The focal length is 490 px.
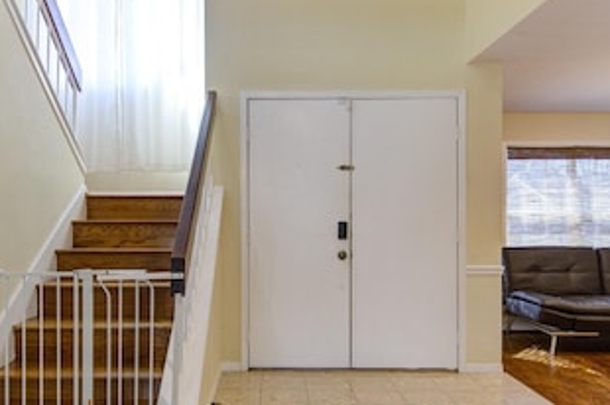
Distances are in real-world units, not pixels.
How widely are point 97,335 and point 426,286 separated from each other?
2377 millimetres

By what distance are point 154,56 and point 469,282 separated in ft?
10.1

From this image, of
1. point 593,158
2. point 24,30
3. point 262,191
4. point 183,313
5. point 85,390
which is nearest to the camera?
point 85,390

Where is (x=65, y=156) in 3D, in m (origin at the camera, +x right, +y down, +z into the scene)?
(-1.76, -0.33, 3.47)

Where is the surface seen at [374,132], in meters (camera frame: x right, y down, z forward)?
(0.50, -0.52, 3.79)

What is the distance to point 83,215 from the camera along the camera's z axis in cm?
367

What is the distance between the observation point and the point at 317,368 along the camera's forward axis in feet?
12.1

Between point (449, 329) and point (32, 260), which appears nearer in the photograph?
point (32, 260)

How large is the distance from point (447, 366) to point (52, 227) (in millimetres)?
3027

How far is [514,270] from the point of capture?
5.01m

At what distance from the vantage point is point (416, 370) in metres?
3.75

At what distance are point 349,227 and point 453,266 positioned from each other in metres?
0.84

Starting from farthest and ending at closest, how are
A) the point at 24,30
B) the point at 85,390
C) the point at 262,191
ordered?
the point at 262,191
the point at 24,30
the point at 85,390

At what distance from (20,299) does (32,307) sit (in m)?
0.17

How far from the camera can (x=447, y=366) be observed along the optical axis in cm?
378

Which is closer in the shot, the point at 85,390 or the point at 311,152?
the point at 85,390

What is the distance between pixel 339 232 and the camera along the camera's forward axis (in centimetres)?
374

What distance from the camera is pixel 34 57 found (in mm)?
2977

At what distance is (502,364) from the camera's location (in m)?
4.03

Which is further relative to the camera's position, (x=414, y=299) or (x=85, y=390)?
(x=414, y=299)

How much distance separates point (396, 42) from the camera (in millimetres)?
3834

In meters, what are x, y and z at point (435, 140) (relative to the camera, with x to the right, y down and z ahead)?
(0.96, -0.45, 3.82)

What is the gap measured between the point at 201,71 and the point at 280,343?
2302mm
